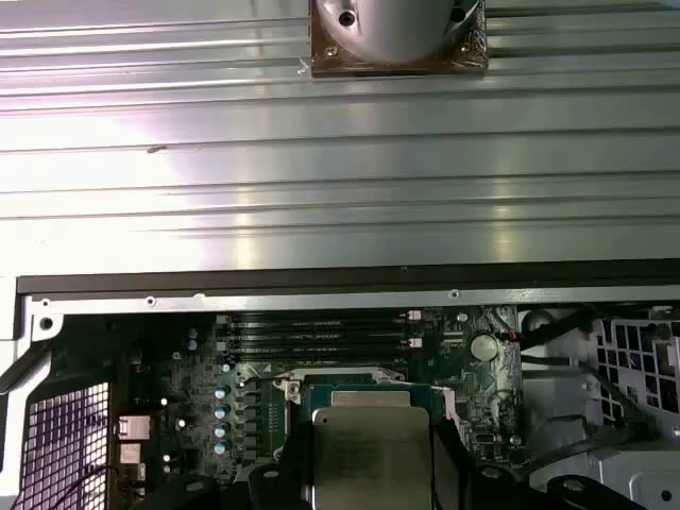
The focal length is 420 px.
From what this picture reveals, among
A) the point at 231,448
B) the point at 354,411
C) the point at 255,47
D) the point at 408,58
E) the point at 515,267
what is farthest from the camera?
the point at 255,47

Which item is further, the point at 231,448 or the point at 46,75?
the point at 46,75

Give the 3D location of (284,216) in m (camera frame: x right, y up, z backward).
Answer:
(-0.048, 0.040, -0.376)

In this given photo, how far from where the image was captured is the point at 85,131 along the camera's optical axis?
1.292 feet

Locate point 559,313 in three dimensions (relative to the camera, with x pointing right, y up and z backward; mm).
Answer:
(183, -44, -346)

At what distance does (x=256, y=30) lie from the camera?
0.395 meters

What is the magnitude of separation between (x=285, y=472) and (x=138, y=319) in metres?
0.218

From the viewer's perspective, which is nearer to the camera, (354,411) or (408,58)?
(354,411)

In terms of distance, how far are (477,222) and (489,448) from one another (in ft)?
0.605

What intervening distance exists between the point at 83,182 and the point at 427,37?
33.4 centimetres

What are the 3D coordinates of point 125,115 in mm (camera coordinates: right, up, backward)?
(-200, 137, -392)

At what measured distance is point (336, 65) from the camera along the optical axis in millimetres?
377

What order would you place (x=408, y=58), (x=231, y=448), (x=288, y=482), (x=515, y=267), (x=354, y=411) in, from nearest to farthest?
1. (x=288, y=482)
2. (x=354, y=411)
3. (x=515, y=267)
4. (x=231, y=448)
5. (x=408, y=58)

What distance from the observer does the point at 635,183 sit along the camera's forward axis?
367mm

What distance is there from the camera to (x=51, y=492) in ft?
0.793

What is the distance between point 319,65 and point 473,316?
0.256 meters

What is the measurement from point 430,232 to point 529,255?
88mm

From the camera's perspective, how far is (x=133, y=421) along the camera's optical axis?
303mm

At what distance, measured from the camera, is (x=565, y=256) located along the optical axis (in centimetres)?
36.2

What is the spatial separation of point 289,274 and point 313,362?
159mm

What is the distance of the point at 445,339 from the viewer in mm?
331

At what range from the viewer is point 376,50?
36.1 cm

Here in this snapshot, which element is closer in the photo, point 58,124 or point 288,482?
point 288,482
